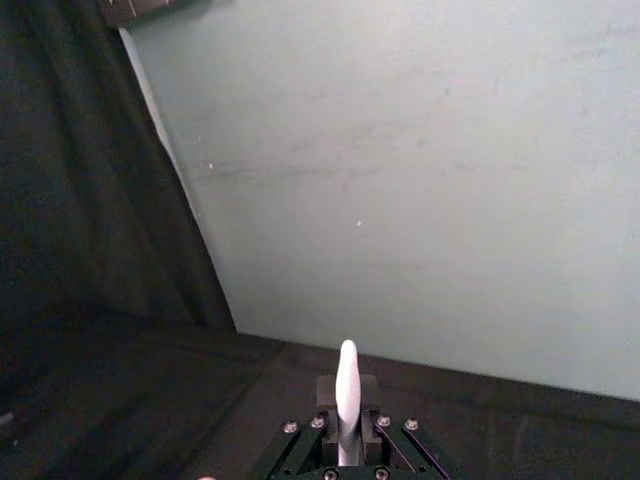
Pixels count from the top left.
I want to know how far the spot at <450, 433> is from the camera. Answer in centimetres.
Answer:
roughly 35.0 cm
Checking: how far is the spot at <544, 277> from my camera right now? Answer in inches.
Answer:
roughly 25.4 in
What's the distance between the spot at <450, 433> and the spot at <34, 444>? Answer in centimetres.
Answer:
roughly 46.6 cm
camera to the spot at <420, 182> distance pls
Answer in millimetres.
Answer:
roughly 667 mm
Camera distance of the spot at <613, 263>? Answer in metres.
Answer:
roughly 0.588 m
